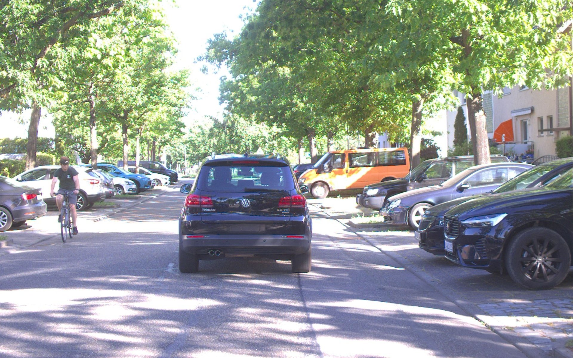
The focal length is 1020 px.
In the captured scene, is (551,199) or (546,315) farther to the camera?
(551,199)

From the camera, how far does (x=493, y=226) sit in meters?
11.9

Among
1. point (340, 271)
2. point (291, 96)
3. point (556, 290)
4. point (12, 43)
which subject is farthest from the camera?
point (291, 96)

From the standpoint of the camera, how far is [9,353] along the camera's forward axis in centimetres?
843

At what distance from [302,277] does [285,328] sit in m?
4.31

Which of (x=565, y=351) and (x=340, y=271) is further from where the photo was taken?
(x=340, y=271)

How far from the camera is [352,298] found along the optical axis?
1167cm

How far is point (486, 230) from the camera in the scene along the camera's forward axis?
11.9 m

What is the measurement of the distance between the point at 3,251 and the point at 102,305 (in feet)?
28.8

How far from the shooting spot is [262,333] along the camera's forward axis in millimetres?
9112

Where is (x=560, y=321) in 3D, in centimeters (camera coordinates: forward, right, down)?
(989, 267, 140)

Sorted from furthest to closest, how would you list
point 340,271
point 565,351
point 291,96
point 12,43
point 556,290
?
point 291,96
point 12,43
point 340,271
point 556,290
point 565,351

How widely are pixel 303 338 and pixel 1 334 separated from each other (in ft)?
9.32

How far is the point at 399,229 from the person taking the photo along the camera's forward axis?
2286cm

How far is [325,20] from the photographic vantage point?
35.6 meters

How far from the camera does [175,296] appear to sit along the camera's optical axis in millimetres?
11810

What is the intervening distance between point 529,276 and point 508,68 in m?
13.6

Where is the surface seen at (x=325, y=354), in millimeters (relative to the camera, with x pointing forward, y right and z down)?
(8312, 334, 1450)

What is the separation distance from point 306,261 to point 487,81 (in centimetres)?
1135

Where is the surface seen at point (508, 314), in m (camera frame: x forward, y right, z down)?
(10.44, 2.29, 1.41)

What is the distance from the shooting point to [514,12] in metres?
22.2

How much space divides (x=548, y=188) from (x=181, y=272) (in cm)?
512

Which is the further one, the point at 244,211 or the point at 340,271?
the point at 340,271
